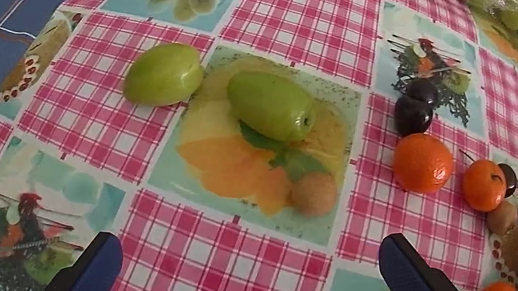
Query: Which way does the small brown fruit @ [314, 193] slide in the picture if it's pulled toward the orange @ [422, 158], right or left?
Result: right
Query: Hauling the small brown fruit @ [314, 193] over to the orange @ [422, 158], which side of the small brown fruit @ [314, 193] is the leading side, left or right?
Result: right
